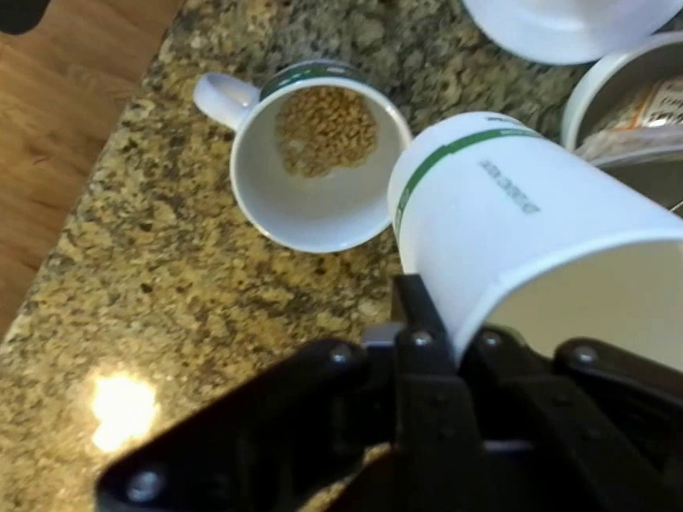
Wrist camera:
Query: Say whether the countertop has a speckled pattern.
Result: Yes, it does.
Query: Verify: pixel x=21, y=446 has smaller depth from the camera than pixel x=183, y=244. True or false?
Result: false
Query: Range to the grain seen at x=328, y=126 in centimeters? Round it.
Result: 44
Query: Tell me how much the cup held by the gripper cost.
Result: Can't tell from the photo.
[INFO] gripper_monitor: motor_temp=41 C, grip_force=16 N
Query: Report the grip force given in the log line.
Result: The grip force is 16 N.
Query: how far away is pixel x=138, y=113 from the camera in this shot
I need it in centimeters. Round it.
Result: 44
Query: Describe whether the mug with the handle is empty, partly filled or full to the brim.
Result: It is partly filled with small tan grains.
